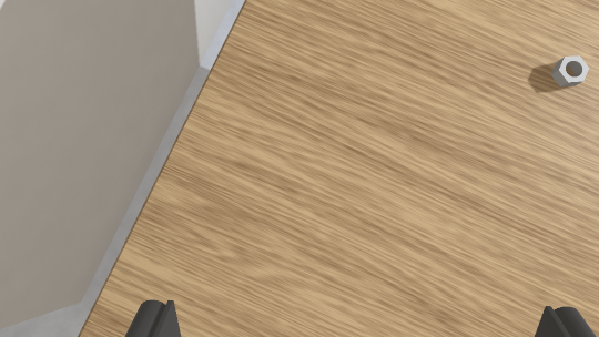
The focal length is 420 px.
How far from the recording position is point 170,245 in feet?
0.825

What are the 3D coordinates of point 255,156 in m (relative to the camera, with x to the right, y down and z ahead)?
(-0.026, -0.007, 0.257)

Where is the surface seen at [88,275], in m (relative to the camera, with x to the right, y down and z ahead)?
(-0.472, 0.240, 0.955)

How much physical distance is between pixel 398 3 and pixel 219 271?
0.650 ft

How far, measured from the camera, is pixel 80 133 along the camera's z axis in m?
0.707

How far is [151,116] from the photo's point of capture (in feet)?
3.019

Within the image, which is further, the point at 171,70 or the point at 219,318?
the point at 171,70

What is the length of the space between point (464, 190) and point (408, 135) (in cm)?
4.6

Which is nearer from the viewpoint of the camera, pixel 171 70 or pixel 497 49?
pixel 497 49

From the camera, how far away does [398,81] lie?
0.261m

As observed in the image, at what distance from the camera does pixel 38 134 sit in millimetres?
614

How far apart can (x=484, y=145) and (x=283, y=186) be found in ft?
0.408

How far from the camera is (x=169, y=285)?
0.815 ft

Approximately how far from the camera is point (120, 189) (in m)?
0.925

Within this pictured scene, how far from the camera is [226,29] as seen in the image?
1057 millimetres

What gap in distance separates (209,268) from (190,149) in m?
0.073

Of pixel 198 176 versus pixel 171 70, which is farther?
pixel 171 70
